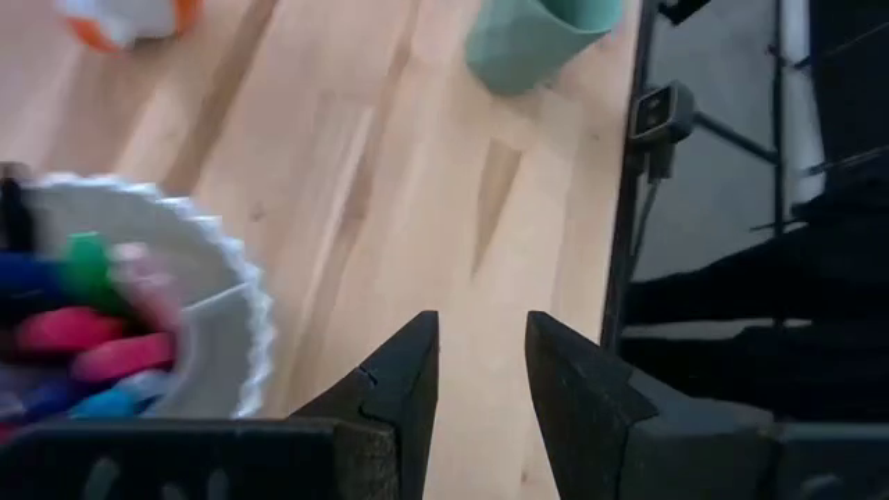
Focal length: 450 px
Operator: If you extend the line from the green mug located at (529,34) through the orange mug located at (109,22) beyond the orange mug located at (109,22), does it keep heading left or right horizontally?
Robot: left
Operator: Put a dot at the midpoint of the green mug located at (529,34) and the orange mug located at (109,22): is the green mug located at (529,34) to the dot's right or left?
Robot: right
